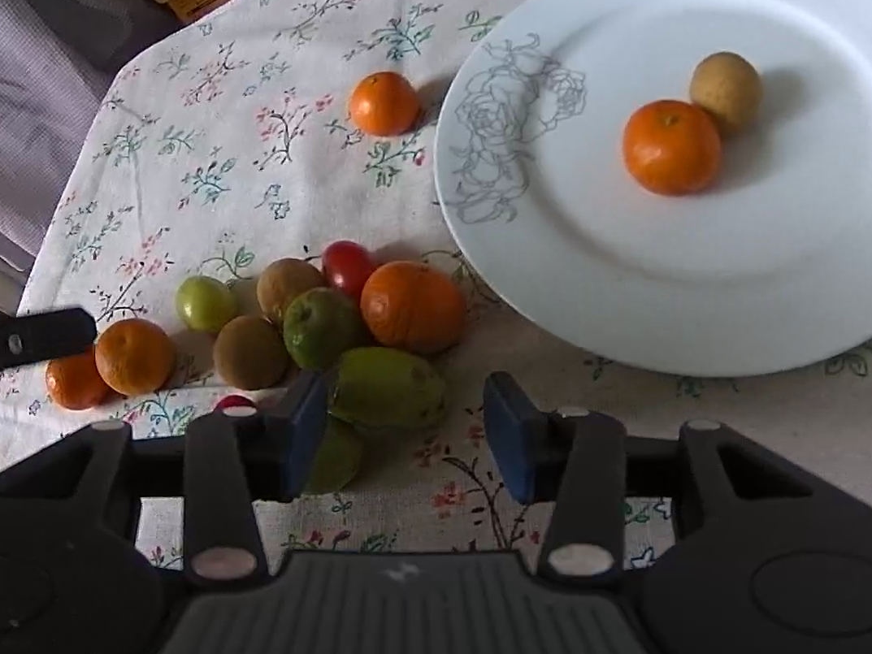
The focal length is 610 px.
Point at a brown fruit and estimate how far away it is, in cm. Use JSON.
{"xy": [249, 355], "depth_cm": 20.7}
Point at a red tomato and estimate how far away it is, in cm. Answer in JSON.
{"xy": [349, 263], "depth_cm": 21.5}
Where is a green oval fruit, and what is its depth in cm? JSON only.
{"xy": [339, 454], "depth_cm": 17.3}
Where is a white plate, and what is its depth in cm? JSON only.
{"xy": [836, 212], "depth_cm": 15.6}
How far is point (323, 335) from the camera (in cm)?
19.0
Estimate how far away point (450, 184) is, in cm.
21.6
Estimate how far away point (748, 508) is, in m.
0.060
